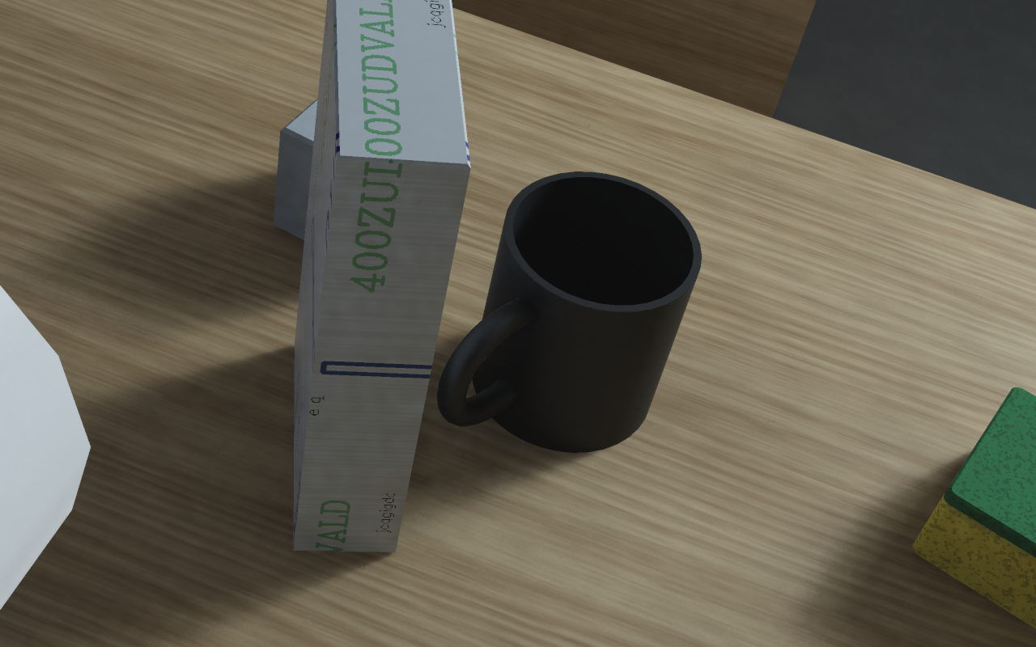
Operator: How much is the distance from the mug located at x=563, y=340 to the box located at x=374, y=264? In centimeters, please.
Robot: about 11.9 cm
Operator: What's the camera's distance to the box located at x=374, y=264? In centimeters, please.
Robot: about 40.4 cm
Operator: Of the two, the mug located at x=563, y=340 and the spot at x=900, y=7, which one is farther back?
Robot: the spot at x=900, y=7
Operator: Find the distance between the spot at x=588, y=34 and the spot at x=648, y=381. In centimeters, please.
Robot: about 107.7 cm
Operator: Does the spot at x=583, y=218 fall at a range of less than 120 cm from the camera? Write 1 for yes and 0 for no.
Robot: 1
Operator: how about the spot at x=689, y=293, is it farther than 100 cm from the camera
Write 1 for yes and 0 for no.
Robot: 0
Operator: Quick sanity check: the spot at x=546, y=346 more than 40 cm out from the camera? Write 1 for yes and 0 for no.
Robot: 1
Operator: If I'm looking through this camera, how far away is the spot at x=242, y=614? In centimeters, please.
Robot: about 48.0 cm
